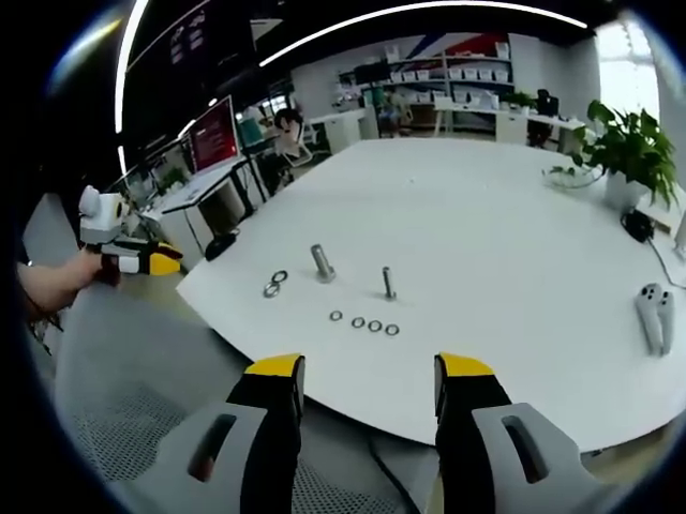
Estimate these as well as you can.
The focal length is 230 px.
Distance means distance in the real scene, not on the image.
(1) What's the as-the-crow-flies distance from point [233, 115] to point [534, 130]? A rough figure will do. Tell me briefly.
Solution: They're about 3.90m apart.
(2) Where along the depth axis is point [478, 319], counting from the camera? A rough figure will do. Tell me briefly.
Solution: It's about 0.27m away.
(3) Give me the range from the camera to point [534, 130]. A rough figure will do. Tell me briefly.
Solution: The camera is 2.33m from point [534, 130].
(4) Depth-wise, how much farther is point [284, 166] than point [345, 226]? A rough figure will do. Tell me briefly.
Solution: Around 2.05m, I think.
(5) What distance separates point [228, 257] from point [478, 319]? A rough figure will do. Tell me briefly.
Solution: About 0.57m, straight-line.
(6) I'd like the distance from the camera to point [279, 238]. A rough figure will do. Tell me briefly.
Solution: Roughly 0.53m from the viewpoint.
